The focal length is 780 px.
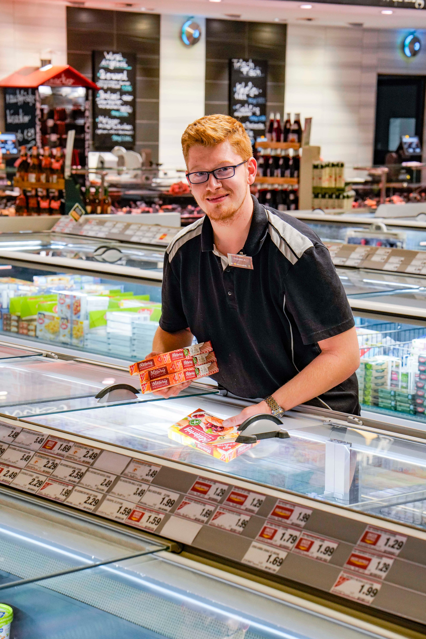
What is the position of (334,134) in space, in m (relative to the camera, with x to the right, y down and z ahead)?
(2.00, -3.06, 12.92)

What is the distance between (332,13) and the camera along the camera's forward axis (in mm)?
10508

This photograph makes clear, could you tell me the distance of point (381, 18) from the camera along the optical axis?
35.7 ft

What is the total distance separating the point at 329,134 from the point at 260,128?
1279mm

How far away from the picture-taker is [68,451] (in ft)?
4.71

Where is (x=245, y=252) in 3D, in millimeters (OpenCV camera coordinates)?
(72, -150, 1757)

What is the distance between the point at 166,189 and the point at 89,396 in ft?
17.3

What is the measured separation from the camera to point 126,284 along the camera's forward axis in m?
3.83

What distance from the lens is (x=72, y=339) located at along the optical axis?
12.3 feet

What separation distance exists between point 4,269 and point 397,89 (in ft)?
34.6

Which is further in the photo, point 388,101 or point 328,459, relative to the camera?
point 388,101

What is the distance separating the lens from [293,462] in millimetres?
1269

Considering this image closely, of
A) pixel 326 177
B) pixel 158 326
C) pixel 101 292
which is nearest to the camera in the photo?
pixel 158 326

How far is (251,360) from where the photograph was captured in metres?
1.82

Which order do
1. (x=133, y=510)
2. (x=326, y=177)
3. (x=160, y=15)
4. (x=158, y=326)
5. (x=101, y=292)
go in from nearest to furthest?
(x=133, y=510) → (x=158, y=326) → (x=101, y=292) → (x=326, y=177) → (x=160, y=15)

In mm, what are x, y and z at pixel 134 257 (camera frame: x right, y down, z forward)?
(-420, -335, 4203)

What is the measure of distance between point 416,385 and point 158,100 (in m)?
9.59

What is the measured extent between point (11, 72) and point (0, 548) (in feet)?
33.8

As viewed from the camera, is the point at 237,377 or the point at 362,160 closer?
the point at 237,377

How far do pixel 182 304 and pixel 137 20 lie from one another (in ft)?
33.6

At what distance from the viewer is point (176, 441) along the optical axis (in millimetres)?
1368

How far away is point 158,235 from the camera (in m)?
4.80

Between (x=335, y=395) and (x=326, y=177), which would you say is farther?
(x=326, y=177)
